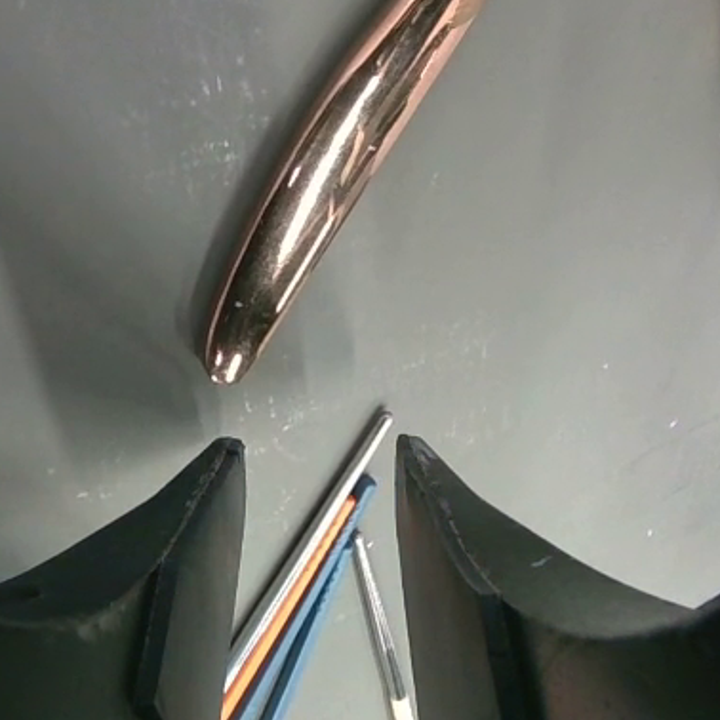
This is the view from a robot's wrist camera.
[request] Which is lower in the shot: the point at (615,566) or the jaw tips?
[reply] The point at (615,566).
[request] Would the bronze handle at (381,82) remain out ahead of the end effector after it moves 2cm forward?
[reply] Yes.
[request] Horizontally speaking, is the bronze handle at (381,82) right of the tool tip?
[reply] Yes.
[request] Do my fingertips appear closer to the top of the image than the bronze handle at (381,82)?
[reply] No.
